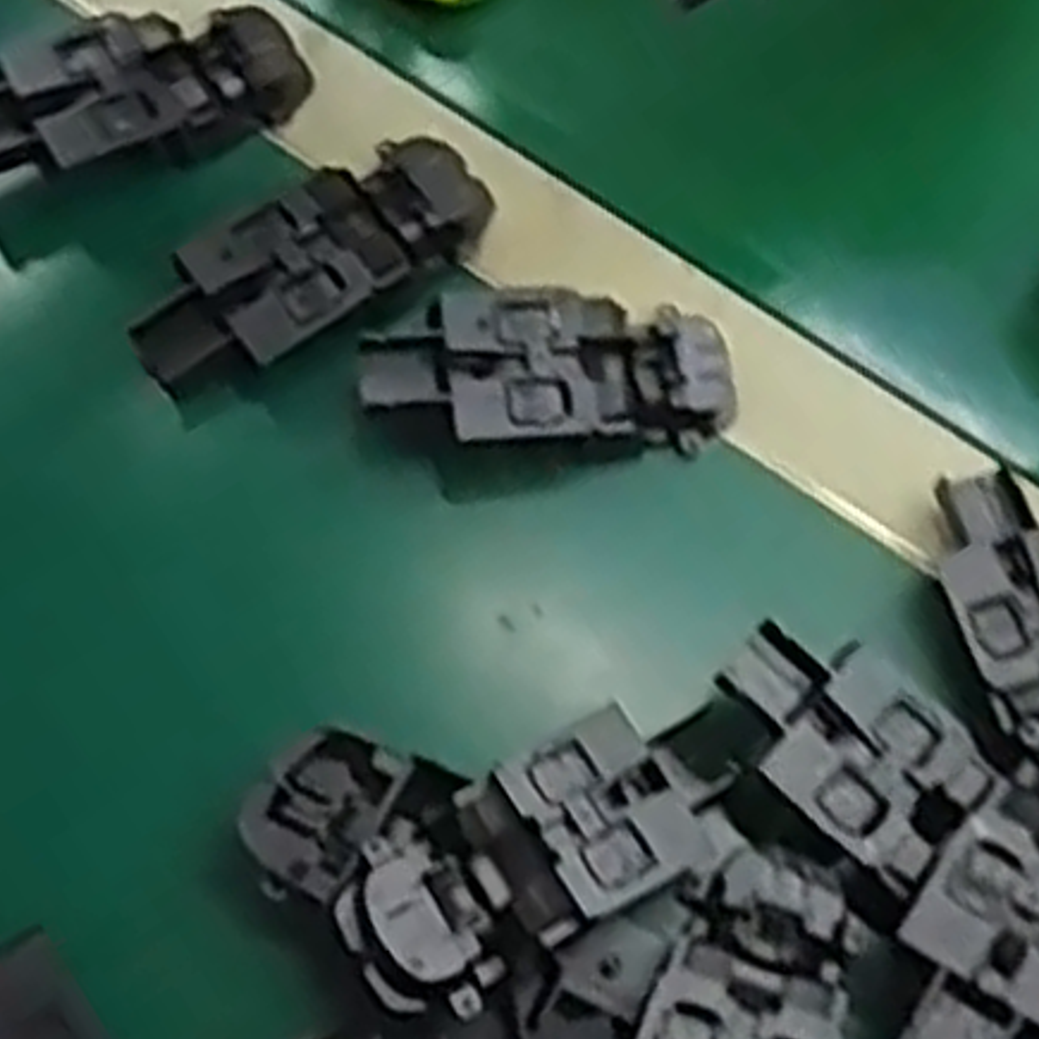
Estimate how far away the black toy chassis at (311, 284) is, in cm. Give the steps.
Edges: (139, 361), (476, 177)
Actual span ≈ 10.6 cm
Apparent span = sqrt((476 - 139)^2 + (361 - 177)^2) = 384 px
Focal length ≈ 1670 px
Depth = focal length * actual span / apparent span = 1670 * 10.6 / 384 = 46.1 cm
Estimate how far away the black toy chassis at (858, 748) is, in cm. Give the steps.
Edges: (735, 653), (957, 830)
Actual span ≈ 7.0 cm
Apparent span = sqrt((957 - 735)^2 + (830 - 653)^2) = 284 px
Depth = focal length * actual span / apparent span = 1670 * 7.0 / 284 = 41.2 cm
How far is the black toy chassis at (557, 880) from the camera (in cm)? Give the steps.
Edges: (361, 975), (703, 784)
Actual span ≈ 9.1 cm
Apparent span = sqrt((703 - 361)^2 + (975 - 784)^2) = 392 px
Depth = focal length * actual span / apparent span = 1670 * 9.1 / 392 = 38.8 cm
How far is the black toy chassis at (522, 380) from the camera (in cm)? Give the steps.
Edges: (357, 365), (733, 370)
Actual span ≈ 10.1 cm
Apparent span = sqrt((733 - 357)^2 + (370 - 365)^2) = 376 px
Depth = focal length * actual span / apparent span = 1670 * 10.1 / 376 = 44.9 cm
